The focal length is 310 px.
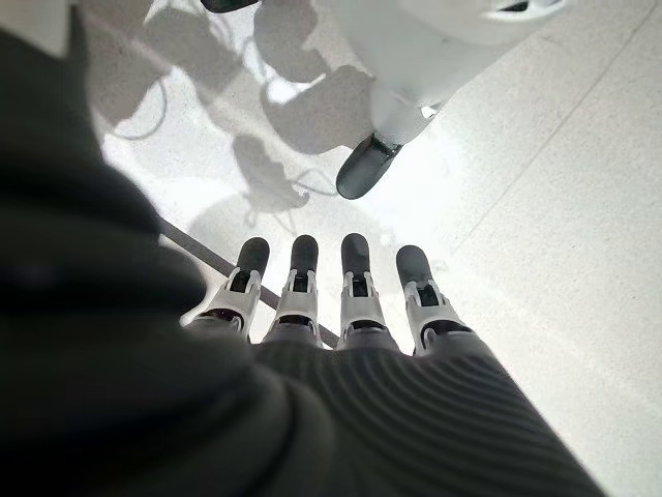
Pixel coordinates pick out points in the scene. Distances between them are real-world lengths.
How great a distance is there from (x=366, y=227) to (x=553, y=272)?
341 mm

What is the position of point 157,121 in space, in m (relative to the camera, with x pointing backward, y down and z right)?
(-0.556, -0.233, -0.264)

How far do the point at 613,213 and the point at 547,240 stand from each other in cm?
11.8

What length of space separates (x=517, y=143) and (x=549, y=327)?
33.8 cm

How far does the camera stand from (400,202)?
0.549 m

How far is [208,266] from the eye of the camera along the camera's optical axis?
499mm

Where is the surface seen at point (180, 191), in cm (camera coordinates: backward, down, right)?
(-57.7, -11.2, -23.2)

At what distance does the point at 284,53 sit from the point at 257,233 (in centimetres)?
31.0

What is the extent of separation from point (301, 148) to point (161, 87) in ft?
0.879

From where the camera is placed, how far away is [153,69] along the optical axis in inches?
21.15

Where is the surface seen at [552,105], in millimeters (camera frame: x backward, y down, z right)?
(-502, -240, 409)

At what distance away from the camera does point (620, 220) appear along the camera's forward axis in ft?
1.720

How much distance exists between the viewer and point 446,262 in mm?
562

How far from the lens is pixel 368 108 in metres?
0.522

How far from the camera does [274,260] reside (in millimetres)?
591

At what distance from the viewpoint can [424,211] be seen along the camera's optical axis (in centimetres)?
54.9

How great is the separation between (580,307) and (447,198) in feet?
1.035

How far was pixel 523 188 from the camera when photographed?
53.1 centimetres
